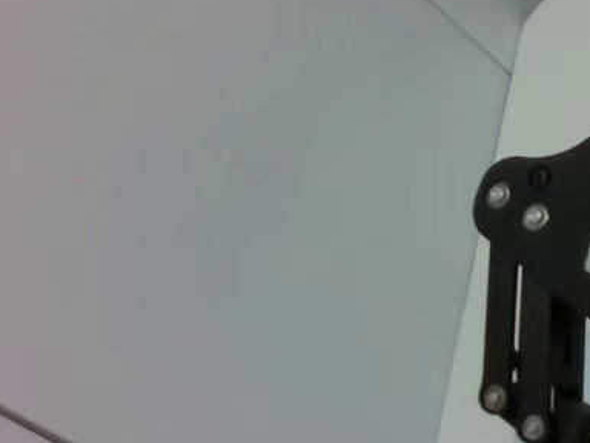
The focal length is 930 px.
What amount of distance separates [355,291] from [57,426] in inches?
7.07

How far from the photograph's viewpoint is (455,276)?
0.555m

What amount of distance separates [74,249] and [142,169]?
0.054 meters

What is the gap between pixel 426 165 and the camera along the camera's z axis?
1.877 ft

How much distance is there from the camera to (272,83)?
508mm

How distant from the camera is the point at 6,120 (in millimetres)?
406

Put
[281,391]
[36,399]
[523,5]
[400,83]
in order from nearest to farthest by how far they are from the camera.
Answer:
[36,399] < [281,391] < [400,83] < [523,5]

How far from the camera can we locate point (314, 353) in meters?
0.470

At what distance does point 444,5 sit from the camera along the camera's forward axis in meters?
0.629

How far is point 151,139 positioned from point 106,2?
69 millimetres

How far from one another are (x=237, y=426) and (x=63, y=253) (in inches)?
4.35

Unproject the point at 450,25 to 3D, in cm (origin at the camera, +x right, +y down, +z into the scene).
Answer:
(10.5, -13.2, 62.7)

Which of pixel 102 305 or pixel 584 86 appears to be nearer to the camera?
pixel 102 305

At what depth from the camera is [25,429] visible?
0.373 m

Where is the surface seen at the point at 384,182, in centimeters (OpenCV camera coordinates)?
(5.2, -2.3, 54.2)

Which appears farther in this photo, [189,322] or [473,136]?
[473,136]

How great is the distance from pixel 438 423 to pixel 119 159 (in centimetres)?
22.2

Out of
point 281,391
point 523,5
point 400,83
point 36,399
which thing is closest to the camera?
point 36,399

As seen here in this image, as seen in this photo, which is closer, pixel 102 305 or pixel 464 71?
pixel 102 305

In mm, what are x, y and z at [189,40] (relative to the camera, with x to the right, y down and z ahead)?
(-53, -92, 480)

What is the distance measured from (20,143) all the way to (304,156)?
15.7cm

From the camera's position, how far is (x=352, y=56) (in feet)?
1.827

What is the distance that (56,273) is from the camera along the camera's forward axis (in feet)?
1.312
